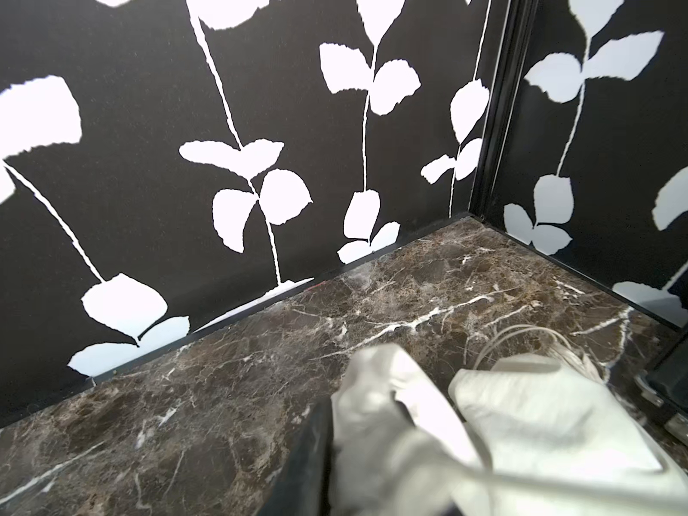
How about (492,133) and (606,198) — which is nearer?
(606,198)

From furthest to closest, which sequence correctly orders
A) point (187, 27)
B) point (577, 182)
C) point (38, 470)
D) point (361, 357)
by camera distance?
point (577, 182), point (38, 470), point (187, 27), point (361, 357)

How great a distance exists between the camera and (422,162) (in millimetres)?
524

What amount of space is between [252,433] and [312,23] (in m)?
0.435

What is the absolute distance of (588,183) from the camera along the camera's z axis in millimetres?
464

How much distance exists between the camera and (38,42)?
0.810 ft

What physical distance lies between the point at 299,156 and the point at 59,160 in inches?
9.67

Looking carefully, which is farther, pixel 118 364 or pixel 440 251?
pixel 440 251

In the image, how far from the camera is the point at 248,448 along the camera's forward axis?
0.308m

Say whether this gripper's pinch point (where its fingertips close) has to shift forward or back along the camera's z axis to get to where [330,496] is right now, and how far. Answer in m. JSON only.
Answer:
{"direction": "back", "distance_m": 0.026}

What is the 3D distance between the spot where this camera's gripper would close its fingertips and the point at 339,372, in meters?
0.280

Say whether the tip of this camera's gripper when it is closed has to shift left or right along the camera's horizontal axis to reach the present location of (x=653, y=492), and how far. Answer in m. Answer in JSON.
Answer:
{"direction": "right", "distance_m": 0.153}

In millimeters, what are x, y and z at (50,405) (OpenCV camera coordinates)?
(-353, 166, 371)

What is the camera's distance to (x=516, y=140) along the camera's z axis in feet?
1.788

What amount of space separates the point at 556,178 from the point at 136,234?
0.661 m

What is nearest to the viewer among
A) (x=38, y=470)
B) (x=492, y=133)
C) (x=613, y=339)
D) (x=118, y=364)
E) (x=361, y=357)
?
(x=361, y=357)

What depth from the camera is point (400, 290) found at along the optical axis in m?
0.459

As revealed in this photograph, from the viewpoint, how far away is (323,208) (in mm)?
466

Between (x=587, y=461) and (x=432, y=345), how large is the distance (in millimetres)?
230

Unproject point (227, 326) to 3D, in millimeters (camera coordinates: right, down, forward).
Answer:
(-169, 92, 433)

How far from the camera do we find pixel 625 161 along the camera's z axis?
0.411 metres

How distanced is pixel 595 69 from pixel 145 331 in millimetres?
743

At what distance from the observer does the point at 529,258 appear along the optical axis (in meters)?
0.494

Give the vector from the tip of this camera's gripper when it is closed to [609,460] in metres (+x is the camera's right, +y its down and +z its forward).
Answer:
(0.135, 0.052, 0.052)

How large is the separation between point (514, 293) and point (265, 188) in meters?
0.400

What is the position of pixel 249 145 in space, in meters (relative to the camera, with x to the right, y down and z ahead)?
(-0.117, -0.133, 0.367)

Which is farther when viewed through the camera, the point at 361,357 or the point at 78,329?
the point at 78,329
